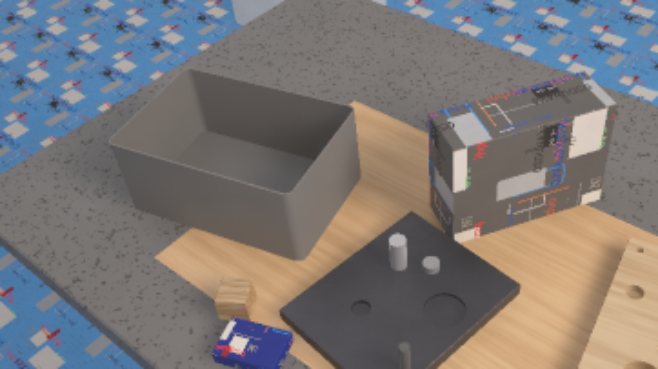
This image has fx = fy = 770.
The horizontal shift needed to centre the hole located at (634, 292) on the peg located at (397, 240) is 20 cm.
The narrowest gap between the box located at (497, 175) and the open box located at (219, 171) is 8 cm.
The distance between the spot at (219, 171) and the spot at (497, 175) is 30 cm.
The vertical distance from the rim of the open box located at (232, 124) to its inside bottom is 8 cm.
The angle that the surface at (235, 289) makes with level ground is 0 deg.
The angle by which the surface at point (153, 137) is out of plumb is 0 deg.
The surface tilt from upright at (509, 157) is 0 deg.
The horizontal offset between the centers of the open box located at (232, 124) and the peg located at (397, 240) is 19 cm.
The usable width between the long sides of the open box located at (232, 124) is 13 cm.
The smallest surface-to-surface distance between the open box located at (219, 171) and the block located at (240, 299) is 5 cm.
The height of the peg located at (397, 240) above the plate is 3 cm.
